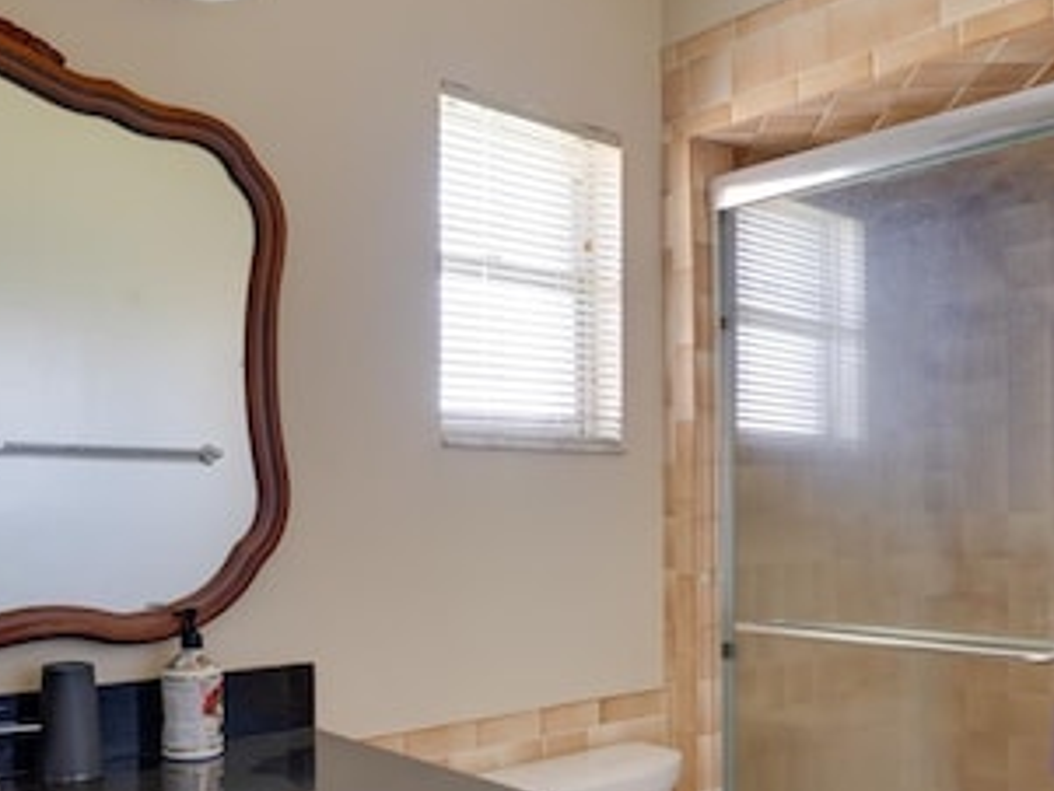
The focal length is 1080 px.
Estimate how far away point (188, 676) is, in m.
1.54
